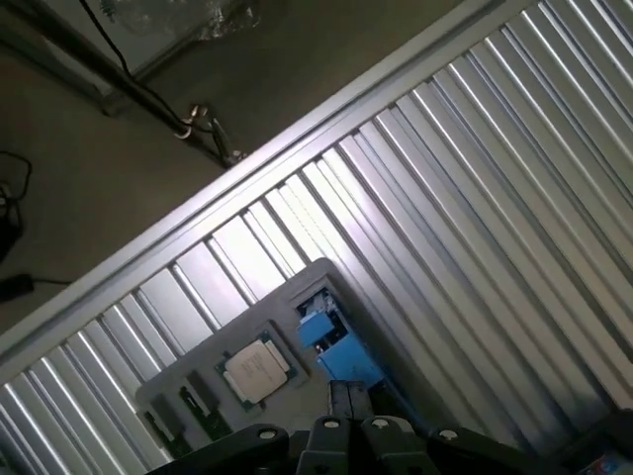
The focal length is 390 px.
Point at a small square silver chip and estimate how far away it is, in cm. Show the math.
Location: (258, 371)
Endpoints: (233, 388), (280, 353)
Size in the image = sqrt((280 - 233)^2 + (388 - 353)^2) = 59 px
Actual size: about 4.7 cm
Depth = focal length * actual size / size in the image = 390 * 4.7 / 59 = 31.1 cm
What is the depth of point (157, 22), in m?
1.081
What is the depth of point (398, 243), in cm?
33.5
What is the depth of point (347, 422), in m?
0.109
